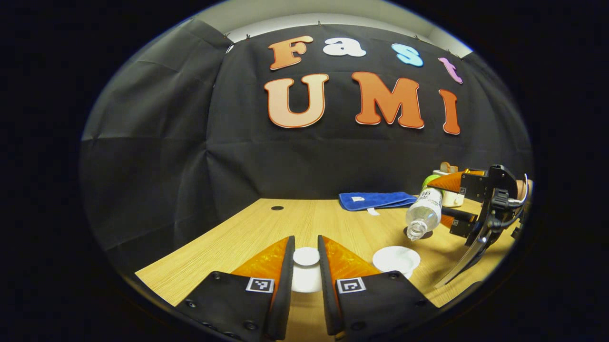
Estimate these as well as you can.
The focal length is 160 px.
> What is the distance between the camera and the teacup lid at x=306, y=256 (cm)? Number only.
11
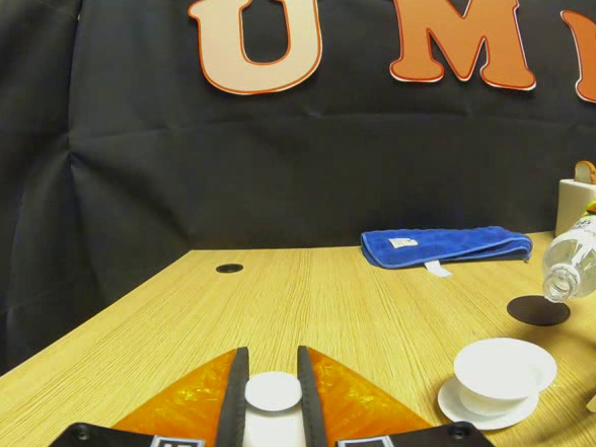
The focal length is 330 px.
> What is the distance between the camera and the teacup lid at x=274, y=391 (cm)? Number only.
11
